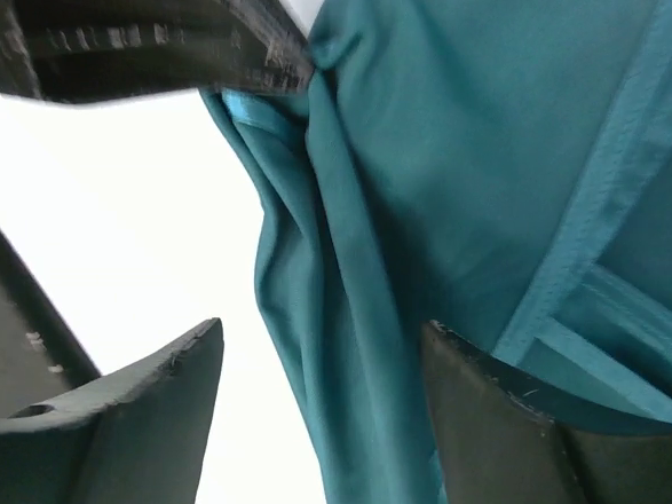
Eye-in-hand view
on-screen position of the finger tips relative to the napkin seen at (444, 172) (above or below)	below
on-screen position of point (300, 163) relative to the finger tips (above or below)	above
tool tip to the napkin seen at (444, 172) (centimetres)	7.1
